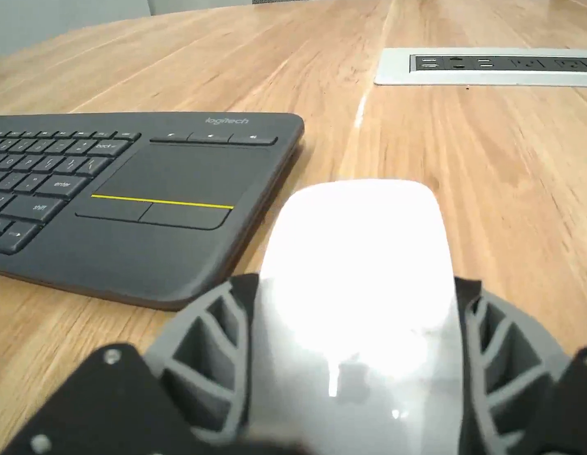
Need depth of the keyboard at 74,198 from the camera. 19.7 cm
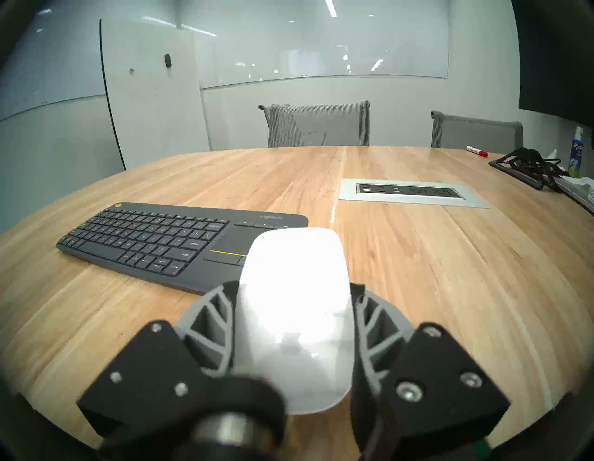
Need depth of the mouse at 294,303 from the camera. 9.6 cm
